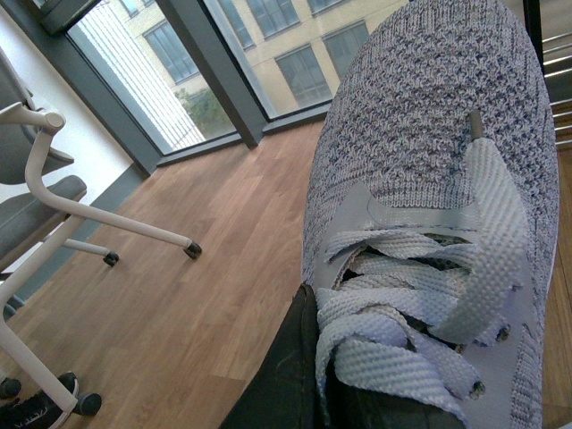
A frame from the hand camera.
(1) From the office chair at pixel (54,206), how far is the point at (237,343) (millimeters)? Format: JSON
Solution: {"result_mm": 565}
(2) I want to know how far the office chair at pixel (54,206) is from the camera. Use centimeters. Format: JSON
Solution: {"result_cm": 87.9}
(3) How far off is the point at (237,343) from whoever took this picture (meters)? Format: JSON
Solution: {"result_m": 0.821}
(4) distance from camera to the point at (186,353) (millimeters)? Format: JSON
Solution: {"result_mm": 882}
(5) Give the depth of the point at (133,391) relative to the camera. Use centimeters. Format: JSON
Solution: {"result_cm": 87.4}
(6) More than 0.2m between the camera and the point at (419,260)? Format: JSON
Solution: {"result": false}
